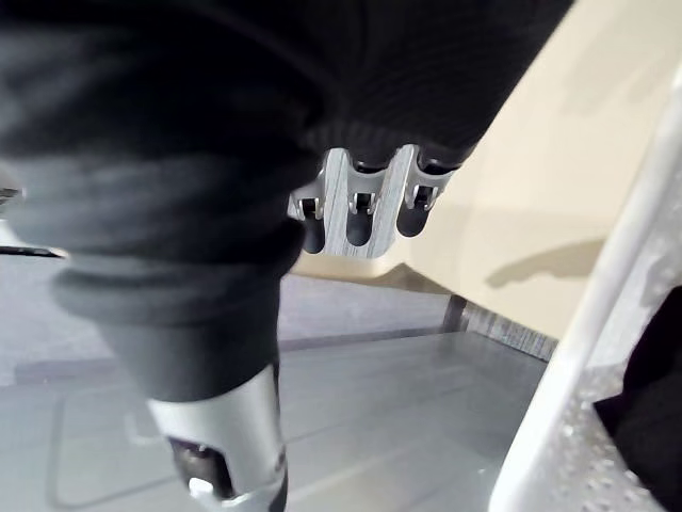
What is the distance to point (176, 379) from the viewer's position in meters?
0.061

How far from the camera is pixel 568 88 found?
8.33 inches

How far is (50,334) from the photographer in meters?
0.330

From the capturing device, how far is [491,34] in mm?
54

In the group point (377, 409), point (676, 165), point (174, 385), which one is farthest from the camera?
point (377, 409)

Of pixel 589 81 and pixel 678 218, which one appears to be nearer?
pixel 678 218

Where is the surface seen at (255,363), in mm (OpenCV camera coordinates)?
(-16, 20, 68)

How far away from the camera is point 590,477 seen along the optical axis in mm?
132

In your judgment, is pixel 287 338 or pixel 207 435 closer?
pixel 207 435

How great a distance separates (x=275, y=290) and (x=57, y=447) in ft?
0.944

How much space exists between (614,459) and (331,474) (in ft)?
0.601

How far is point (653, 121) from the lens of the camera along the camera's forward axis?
167 millimetres

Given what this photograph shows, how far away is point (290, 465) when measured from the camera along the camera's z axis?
0.252 metres

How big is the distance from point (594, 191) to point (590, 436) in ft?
0.470

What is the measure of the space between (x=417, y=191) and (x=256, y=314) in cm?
11.4

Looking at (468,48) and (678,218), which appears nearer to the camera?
(468,48)

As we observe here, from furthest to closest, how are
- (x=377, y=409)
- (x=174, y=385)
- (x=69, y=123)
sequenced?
(x=377, y=409), (x=174, y=385), (x=69, y=123)

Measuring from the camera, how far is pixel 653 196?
106 millimetres

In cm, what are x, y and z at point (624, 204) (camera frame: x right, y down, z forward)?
(10.3, -2.3, 11.3)

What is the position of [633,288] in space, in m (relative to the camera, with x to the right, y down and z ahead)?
(0.128, 0.008, 0.136)

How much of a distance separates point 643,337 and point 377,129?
18.4cm

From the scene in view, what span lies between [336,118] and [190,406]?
63 millimetres

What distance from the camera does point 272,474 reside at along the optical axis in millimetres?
80
